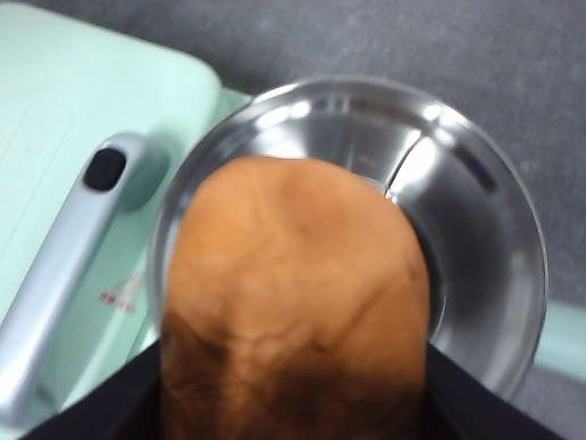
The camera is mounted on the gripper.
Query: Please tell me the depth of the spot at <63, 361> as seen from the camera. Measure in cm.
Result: approx. 23.3 cm
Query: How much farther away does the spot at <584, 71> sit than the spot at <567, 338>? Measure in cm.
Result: approx. 5.0 cm
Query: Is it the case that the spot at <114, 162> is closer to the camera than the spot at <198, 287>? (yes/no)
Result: no
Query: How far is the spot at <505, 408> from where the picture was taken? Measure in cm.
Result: approx. 8.3 cm
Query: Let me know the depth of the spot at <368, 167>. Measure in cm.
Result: approx. 23.3 cm
